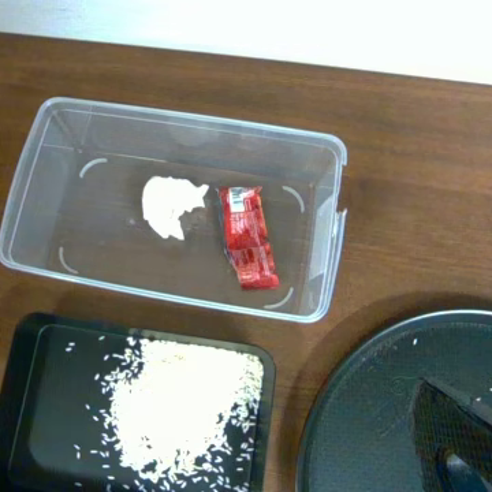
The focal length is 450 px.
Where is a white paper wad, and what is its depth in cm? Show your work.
Position in the image: (174, 207)
Edge pixels: (164, 238), (177, 180)
Apparent span = sqrt((177 - 164)^2 + (238 - 180)^2) = 59 px
Physical span: about 6.8 cm
Depth = focal length * physical span / apparent span = 450 * 6.8 / 59 = 51.9 cm
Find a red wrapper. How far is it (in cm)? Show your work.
Position in the image: (248, 238)
Edge pixels: (237, 187), (257, 289)
Apparent span = sqrt((257 - 237)^2 + (289 - 187)^2) = 104 px
Physical span: about 11.8 cm
Depth = focal length * physical span / apparent span = 450 * 11.8 / 104 = 51.1 cm
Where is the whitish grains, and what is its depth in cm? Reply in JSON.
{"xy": [175, 409], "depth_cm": 46.5}
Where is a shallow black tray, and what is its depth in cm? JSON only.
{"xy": [40, 397], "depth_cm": 47.8}
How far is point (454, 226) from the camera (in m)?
0.505
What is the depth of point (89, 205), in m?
0.535
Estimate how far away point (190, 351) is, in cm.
47.9
